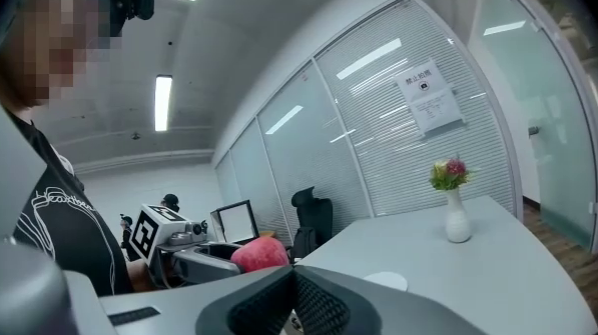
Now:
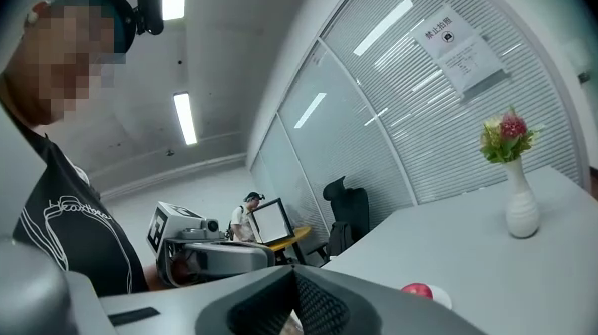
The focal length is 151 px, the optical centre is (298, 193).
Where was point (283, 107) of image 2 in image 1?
[263, 112]
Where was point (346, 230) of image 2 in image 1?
[311, 235]
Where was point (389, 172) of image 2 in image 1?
[352, 187]
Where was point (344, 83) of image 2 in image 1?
[326, 104]
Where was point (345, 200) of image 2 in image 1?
[311, 208]
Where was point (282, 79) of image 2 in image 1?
[268, 86]
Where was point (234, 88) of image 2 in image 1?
[216, 82]
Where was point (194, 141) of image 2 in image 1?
[164, 128]
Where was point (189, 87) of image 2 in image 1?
[174, 71]
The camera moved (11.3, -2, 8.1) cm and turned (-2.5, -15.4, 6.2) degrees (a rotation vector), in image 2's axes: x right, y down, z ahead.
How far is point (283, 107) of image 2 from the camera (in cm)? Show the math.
Match in image 1: (263, 112)
Lens distortion: too large to triangulate
Depth ≈ 188.0 cm
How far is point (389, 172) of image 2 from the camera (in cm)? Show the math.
Match in image 1: (352, 187)
Lens distortion: too large to triangulate
Depth ≈ 102.9 cm
